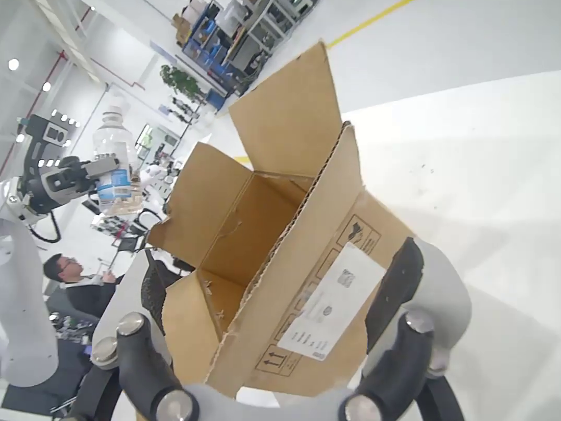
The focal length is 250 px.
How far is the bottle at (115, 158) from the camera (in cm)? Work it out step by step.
Real size ≈ 18.5 cm
Edges: (110, 106), (121, 214)
Size in the image = sqrt((121 - 110)^2 + (214 - 106)^2) = 109 px
Distance = focal length * real size / size in the image = 250 * 18.5 / 109 = 42.4 cm
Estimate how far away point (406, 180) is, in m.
0.386
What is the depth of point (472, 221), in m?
0.286
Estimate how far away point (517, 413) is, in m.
0.188
